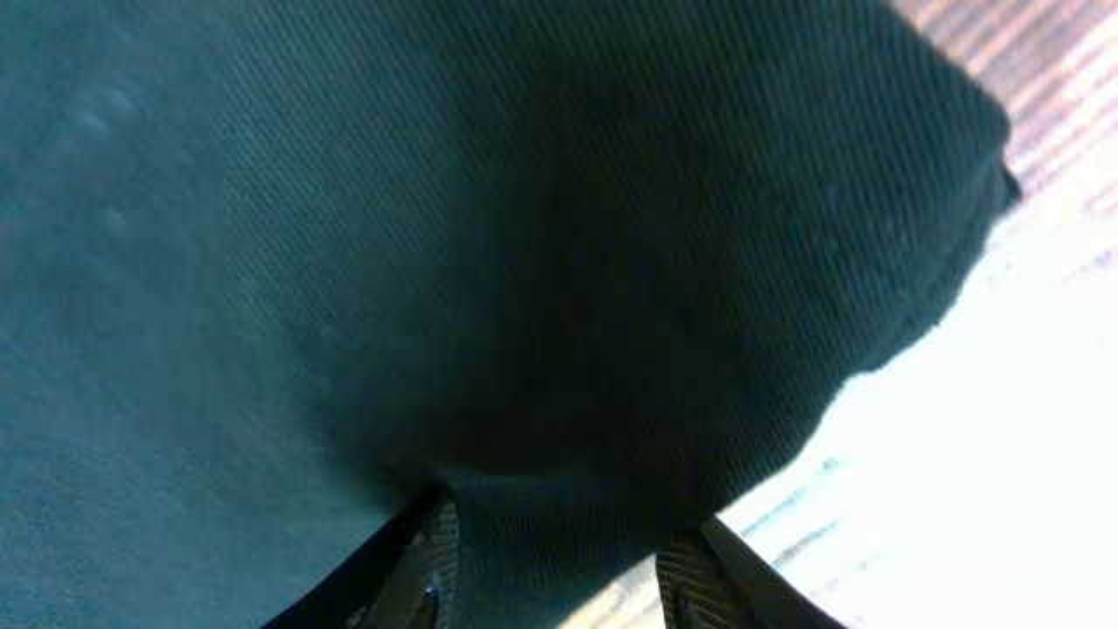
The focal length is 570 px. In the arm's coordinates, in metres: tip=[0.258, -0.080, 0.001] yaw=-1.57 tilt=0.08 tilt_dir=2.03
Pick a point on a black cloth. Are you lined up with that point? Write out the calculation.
Black cloth: pixel (437, 228)
Spot straight below the gripper: (552, 520)
Error right in the picture ≈ -0.017 m
Error up in the picture ≈ 0.049 m
Picture right, in the arm's axes = (cos(yaw), sin(yaw)) = (cos(-1.57), sin(-1.57)) = (0.001, -1.000)
Picture up, in the arm's axes = (-sin(yaw), cos(yaw)) = (1.000, 0.001)
Move = error right · picture right + error up · picture up = -0.017 · (0.001, -1.000) + 0.049 · (1.000, 0.001) = (0.049, 0.017) m
Target = tip + move = (0.258, -0.080) + (0.049, 0.017) = (0.307, -0.063) m
Distance to move = √(0.049² + 0.017²) = 0.052 m
Lined up (within 0.02 m)? 0.052 ≥ 0.02, so no
